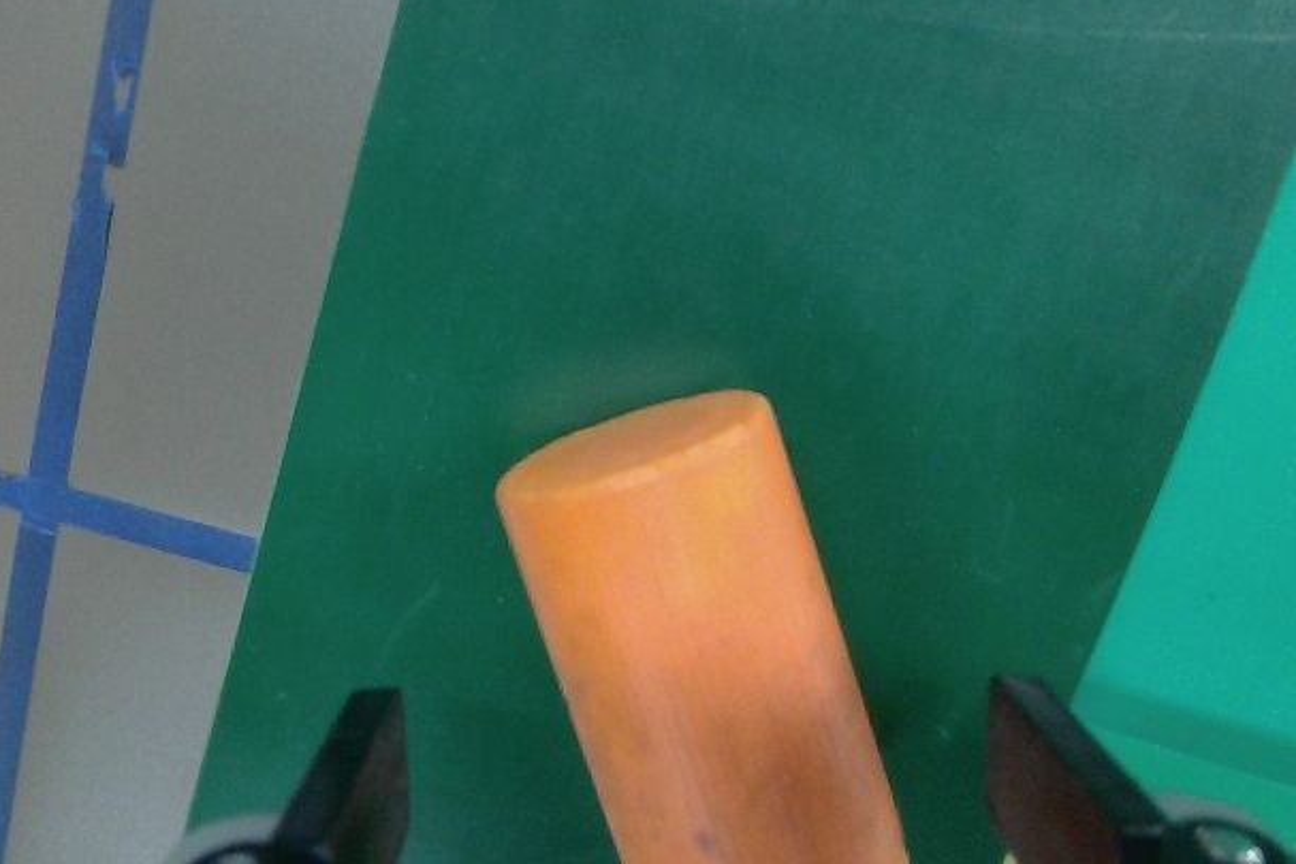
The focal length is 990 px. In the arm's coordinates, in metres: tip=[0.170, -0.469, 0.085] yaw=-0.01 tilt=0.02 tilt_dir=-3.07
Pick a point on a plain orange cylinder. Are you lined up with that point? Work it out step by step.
Plain orange cylinder: pixel (688, 630)
Where the gripper would land: (690, 709)
Error right in the picture ~ 0.000 m
Error up in the picture ~ 0.018 m
Picture right, in the arm's axes = (cos(yaw), sin(yaw)) = (cos(-0.01), sin(-0.01)) = (1.000, -0.010)
Picture up, in the arm's axes = (-sin(yaw), cos(yaw)) = (0.010, 1.000)
Move = error right * picture right + error up * picture up = 0.000 * (1.000, -0.010) + 0.018 * (0.010, 1.000) = (0.000, 0.018) m
Goal = tip + move = (0.170, -0.469) + (0.000, 0.018) = (0.170, -0.451) m
Distance to move = sqrt(0.000**2 + 0.018**2) = 0.018 m
Lined up (within 0.02 m)? 0.018 < 0.02, so yes
